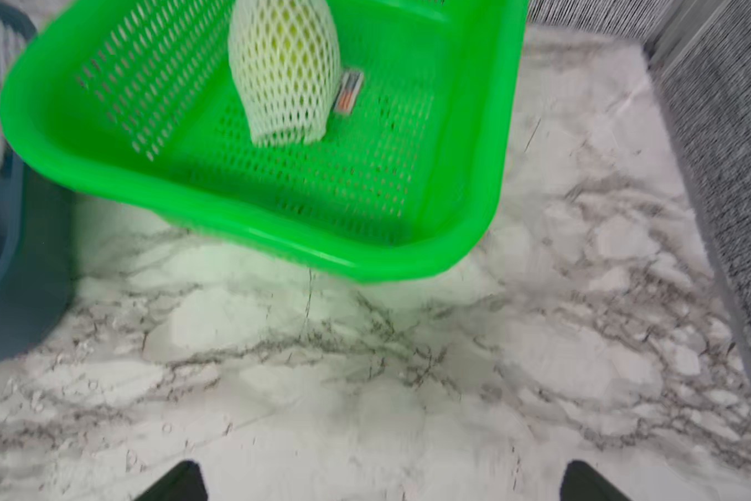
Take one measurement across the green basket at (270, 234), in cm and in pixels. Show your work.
Physical size ~ 26.8 cm
Opposite edges: (0, 117), (511, 117)
Size in pixels = 511 - 0 = 511 px
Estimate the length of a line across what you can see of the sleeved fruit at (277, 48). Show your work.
Physical size ~ 8.2 cm
Opposite edges: (229, 52), (338, 43)
Size in pixels = sqrt((338 - 229)**2 + (52 - 43)**2) = 109 px
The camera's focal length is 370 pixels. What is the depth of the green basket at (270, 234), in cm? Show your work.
Distance = focal length * physical size / size in pixels = 370 * 26.8 / 511 = 19.4 cm
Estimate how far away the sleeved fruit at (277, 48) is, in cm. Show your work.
Distance = focal length * physical size / size in pixels = 370 * 8.2 / 109 = 27.8 cm
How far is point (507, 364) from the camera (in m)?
0.261
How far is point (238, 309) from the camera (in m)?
0.256
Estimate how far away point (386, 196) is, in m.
0.305
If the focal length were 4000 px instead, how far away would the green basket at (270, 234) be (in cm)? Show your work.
Distance = focal length * physical size / size in pixels = 4000 * 26.8 / 511 = 209.8 cm
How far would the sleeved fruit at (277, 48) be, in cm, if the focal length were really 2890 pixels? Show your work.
Distance = focal length * physical size / size in pixels = 2890 * 8.2 / 109 = 217.4 cm
